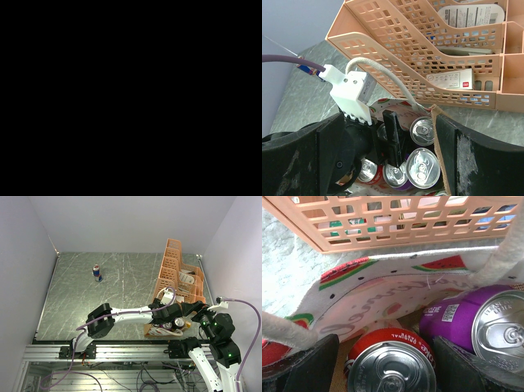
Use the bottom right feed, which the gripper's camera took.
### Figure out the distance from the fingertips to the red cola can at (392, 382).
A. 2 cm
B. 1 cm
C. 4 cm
C.

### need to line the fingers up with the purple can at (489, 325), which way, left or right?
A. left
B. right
B.

